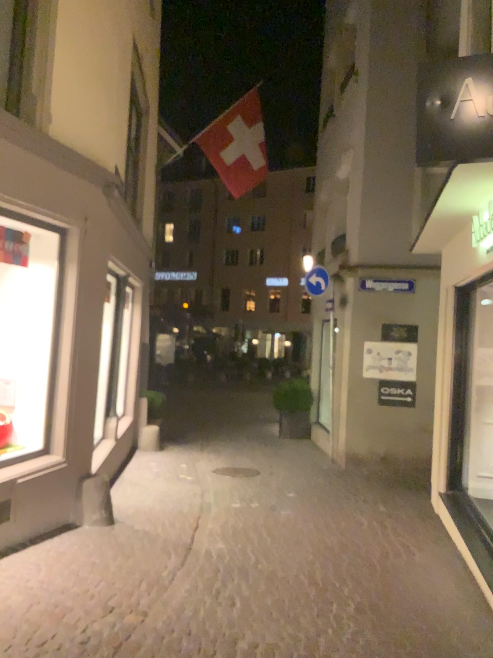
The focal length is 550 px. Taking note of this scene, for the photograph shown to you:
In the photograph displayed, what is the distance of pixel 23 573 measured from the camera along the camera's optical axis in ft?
12.9

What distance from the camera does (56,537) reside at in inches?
185

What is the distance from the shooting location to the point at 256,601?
3760 mm

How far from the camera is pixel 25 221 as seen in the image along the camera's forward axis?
4.38 metres

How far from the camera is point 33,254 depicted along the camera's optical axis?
4.62 meters

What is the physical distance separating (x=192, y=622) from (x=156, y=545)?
140cm

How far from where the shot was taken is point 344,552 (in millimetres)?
4730

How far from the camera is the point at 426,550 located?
4.83 metres

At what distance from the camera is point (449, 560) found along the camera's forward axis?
4.61 metres

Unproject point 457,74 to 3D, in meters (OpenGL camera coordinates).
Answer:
(0.73, 0.86, -1.92)

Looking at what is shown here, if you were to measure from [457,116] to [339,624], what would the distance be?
3.02 meters

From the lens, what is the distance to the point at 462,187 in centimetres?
378

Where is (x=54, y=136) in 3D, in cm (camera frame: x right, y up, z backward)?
(-159, 153, -459)

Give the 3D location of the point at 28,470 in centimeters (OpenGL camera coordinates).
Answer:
(-176, -120, -449)
